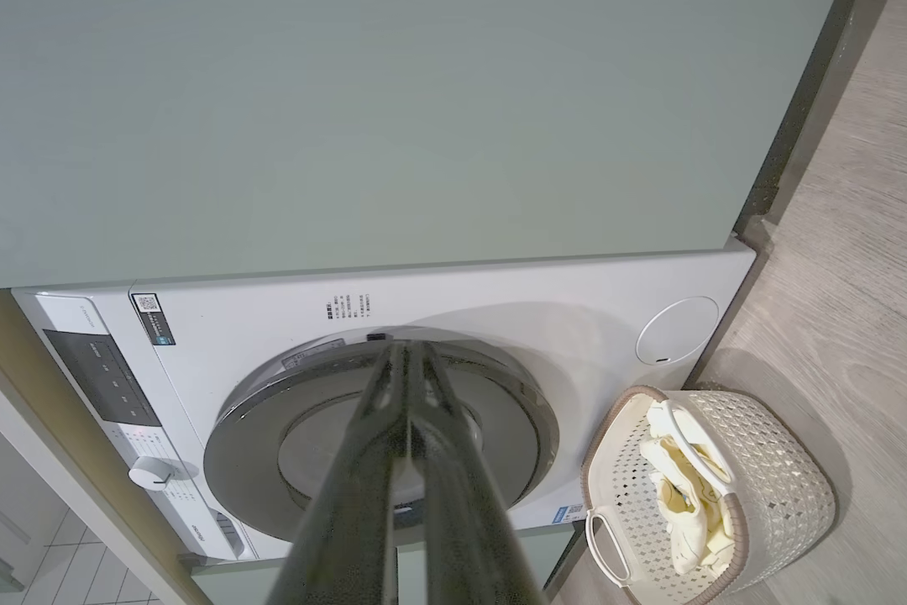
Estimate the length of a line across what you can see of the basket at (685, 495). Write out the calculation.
True size ~ 32.2 cm
Opposite edges: (584, 495), (833, 495)
Apparent size = 833 - 584 = 249 px
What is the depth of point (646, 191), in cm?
40.4
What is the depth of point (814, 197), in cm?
43.0
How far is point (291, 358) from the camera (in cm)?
45.9
